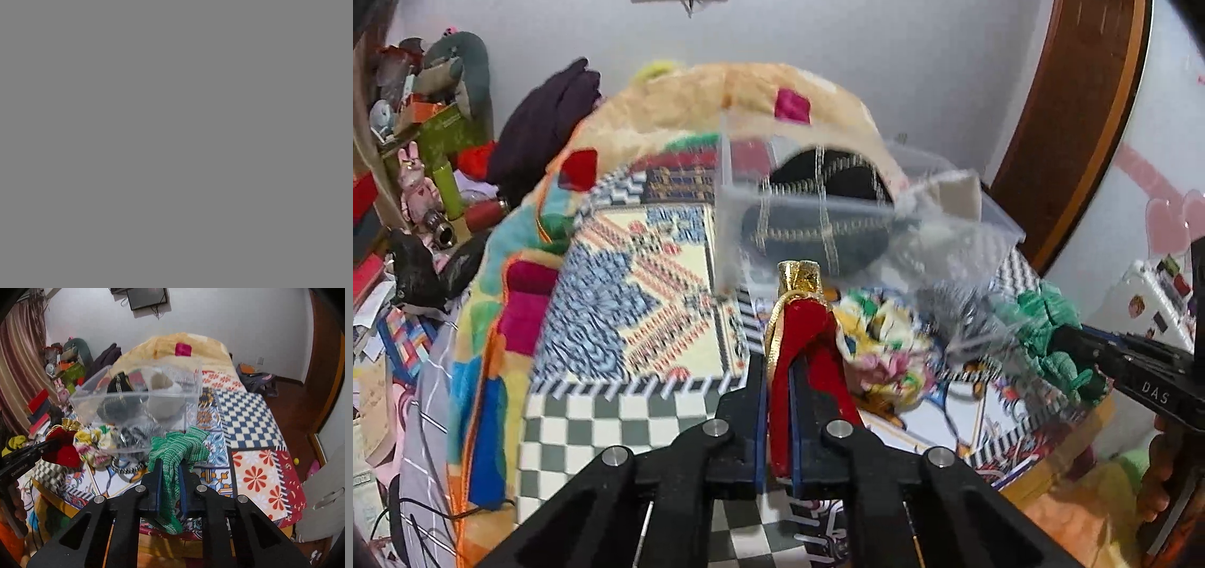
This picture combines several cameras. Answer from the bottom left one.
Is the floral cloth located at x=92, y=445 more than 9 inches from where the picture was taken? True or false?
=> false
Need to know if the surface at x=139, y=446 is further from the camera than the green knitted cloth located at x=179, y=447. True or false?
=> true
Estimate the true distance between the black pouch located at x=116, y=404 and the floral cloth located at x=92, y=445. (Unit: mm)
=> 77 millimeters
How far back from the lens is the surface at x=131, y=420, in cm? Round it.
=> 23 centimeters
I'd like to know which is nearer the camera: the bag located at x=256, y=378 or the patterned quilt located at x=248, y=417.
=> the patterned quilt
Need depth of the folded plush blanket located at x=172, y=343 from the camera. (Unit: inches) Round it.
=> 24 inches
